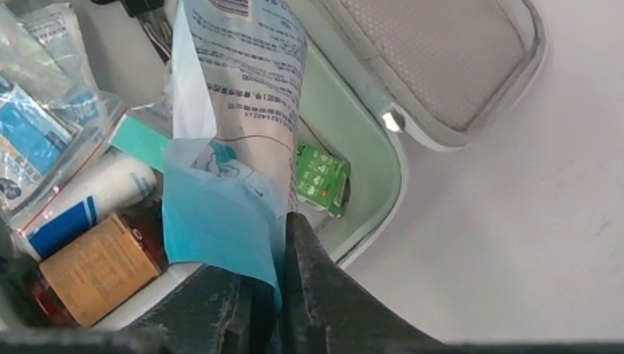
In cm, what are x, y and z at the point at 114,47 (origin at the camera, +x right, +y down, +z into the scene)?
(-13.0, -8.5, 36.6)

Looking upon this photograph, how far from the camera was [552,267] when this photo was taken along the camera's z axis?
44.0 cm

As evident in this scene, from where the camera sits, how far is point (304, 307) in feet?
0.284

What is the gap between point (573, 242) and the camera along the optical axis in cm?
45.0

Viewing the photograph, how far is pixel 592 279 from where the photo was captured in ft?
1.475

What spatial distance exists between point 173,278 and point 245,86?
20.0 centimetres

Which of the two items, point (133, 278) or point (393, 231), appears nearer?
point (133, 278)

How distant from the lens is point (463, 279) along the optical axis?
1.366 feet

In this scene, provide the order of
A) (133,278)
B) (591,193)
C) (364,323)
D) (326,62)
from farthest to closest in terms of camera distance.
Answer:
(591,193) → (326,62) → (133,278) → (364,323)

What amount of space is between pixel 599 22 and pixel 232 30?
1.435ft

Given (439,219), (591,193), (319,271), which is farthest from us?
(591,193)

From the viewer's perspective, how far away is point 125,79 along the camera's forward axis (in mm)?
365

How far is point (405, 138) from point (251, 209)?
320mm

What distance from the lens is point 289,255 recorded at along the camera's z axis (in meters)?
0.111

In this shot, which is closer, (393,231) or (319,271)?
(319,271)

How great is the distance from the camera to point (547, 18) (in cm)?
47.8

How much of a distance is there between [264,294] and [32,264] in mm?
255

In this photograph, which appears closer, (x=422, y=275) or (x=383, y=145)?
(x=383, y=145)

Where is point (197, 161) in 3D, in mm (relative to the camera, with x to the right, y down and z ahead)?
(-23, -3, 114)

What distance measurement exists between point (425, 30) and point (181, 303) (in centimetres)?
31.8

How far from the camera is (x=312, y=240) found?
12.0 centimetres

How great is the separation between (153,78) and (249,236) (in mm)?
292

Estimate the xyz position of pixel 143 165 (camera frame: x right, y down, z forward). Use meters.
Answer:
(-0.098, -0.007, 0.329)
